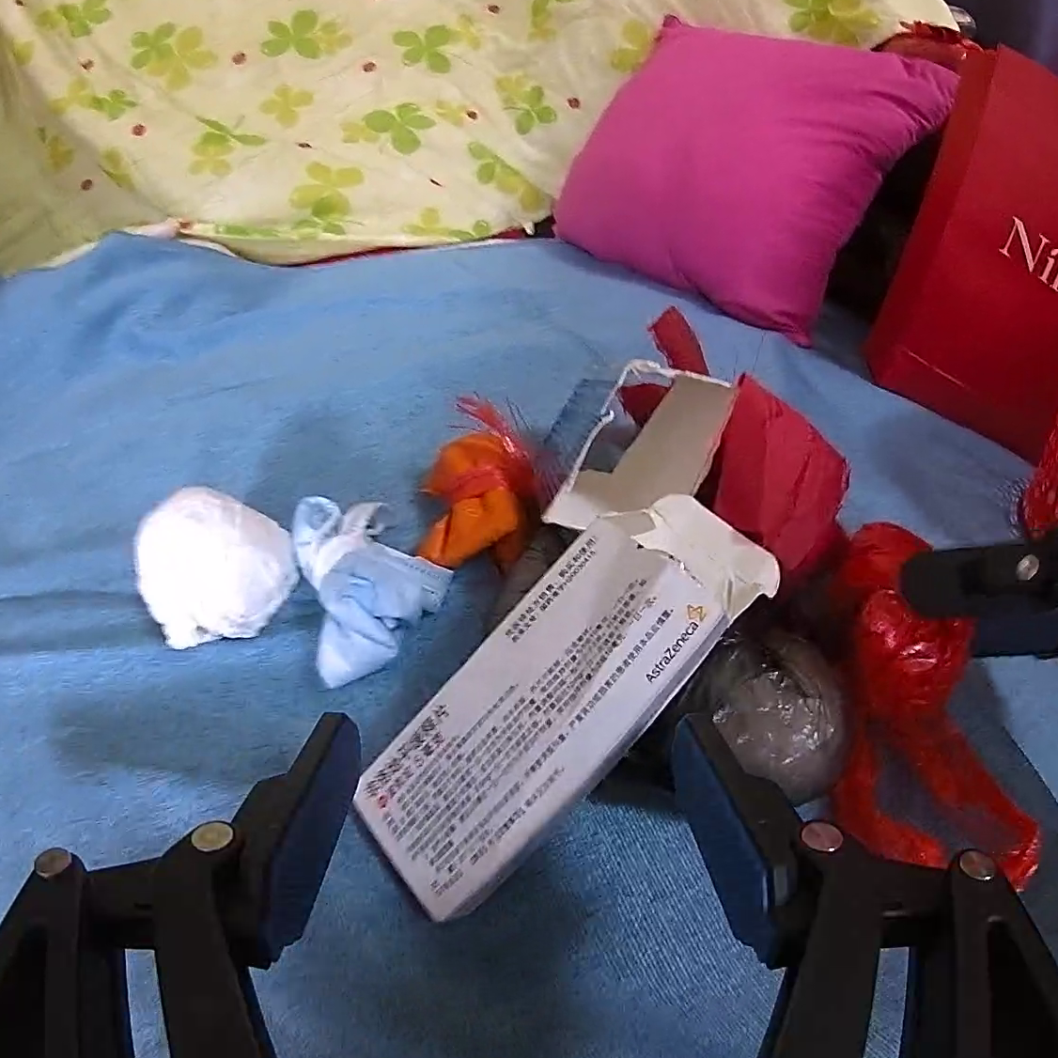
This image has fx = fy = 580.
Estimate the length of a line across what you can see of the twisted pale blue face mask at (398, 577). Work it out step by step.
Physical span ≈ 4.5 cm
Opposite edges: (315, 594), (445, 568)
Span in pixels = √((445 - 315)² + (594 - 568)²) = 133 px
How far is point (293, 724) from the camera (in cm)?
16.9
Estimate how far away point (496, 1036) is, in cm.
10.8
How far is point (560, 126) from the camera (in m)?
0.656
